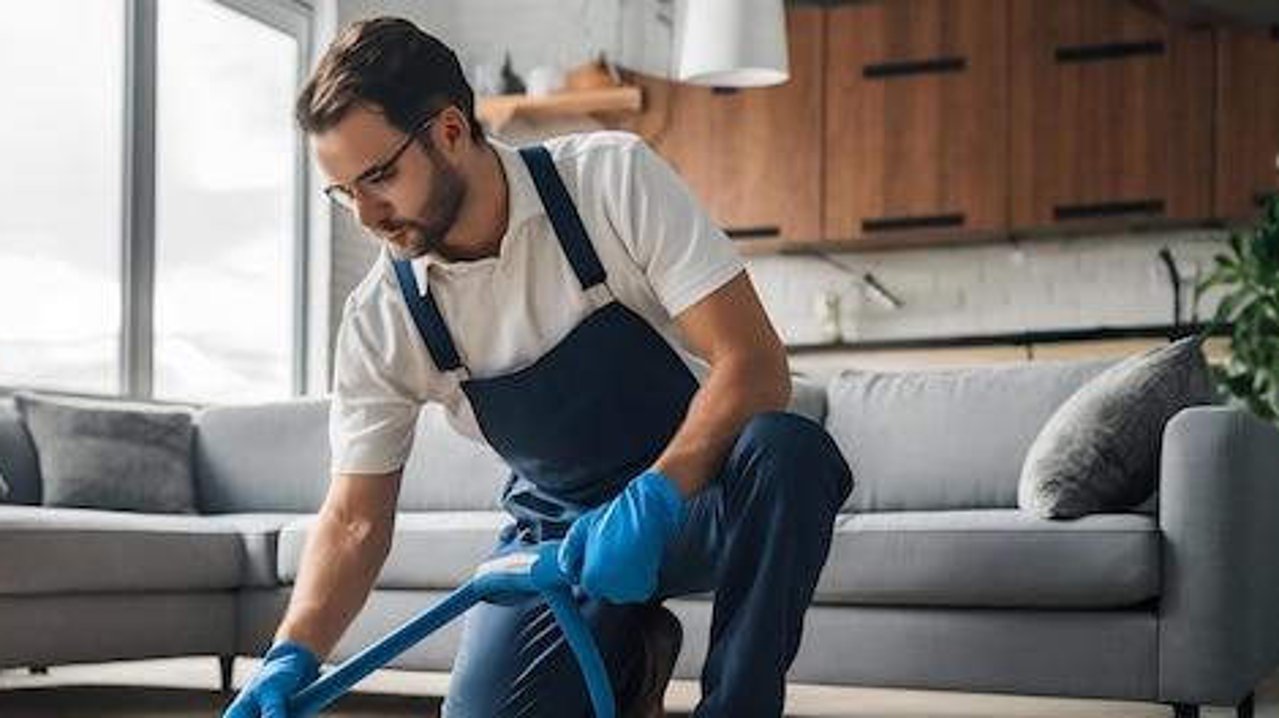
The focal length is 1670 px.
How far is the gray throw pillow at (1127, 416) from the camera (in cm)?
264.8
